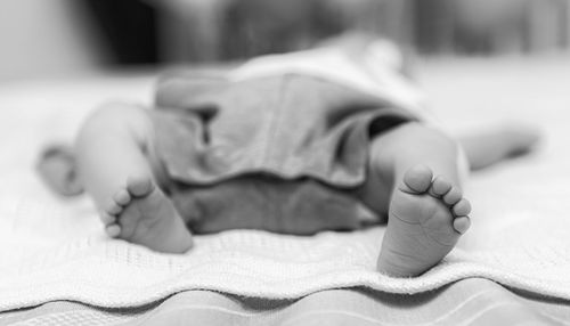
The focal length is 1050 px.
Judging by eye, the baby located at [287, 157] is 1.00 meters from the camera.
The scene depth at the surface at [350, 105] is 1.07 meters.
The distance between the camera and the surface at [116, 255] comes out to 0.85 meters.
